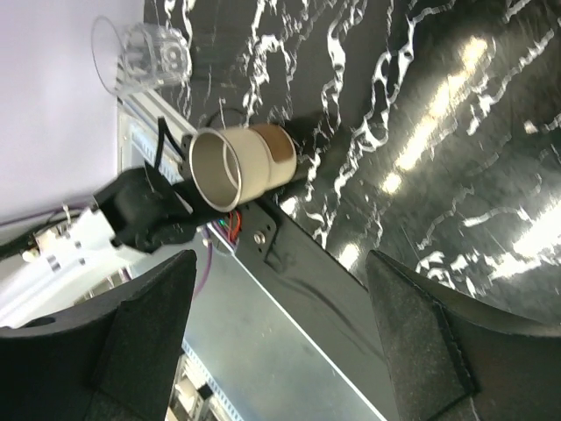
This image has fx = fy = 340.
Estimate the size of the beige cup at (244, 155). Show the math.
Physical size ≈ 10.5 cm
Edges: (194, 180), (287, 135)
Apparent size = √((287 − 194)² + (180 − 135)²) = 103 px
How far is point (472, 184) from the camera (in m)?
0.25
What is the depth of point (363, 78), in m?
0.28
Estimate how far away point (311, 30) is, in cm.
29.9
